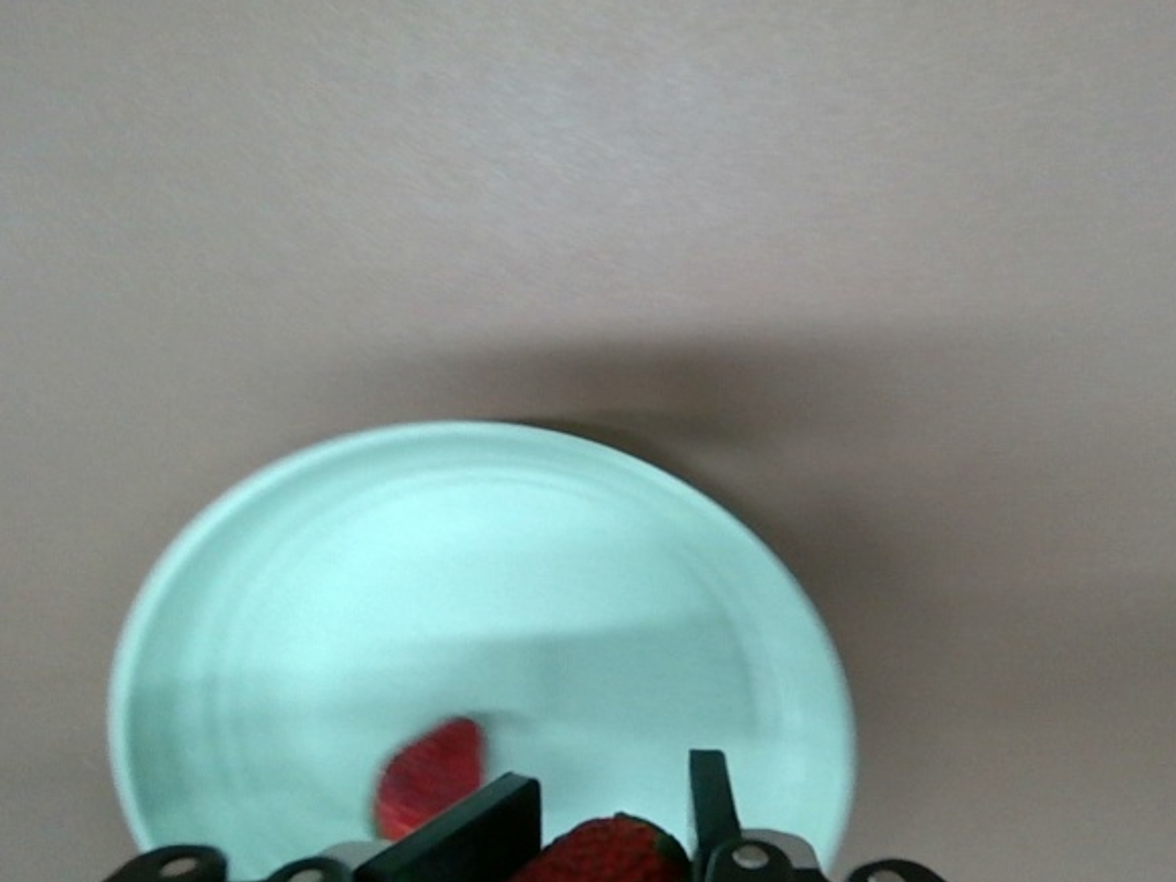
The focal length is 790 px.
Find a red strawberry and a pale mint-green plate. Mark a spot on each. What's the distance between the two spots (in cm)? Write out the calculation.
Red strawberry: at (435, 771), depth ≈ 22.3 cm
Pale mint-green plate: at (395, 580), depth ≈ 22.1 cm
Gap across the image ≈ 5.6 cm
Depth gap = 22.3 - 22.1 = 0.2 cm
Distance = √(gap across the image² + depth gap²) = √(5.6² + 0.2²) = 5.6 cm
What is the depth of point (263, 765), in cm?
23.2
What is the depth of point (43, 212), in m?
0.197
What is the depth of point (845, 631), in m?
0.235
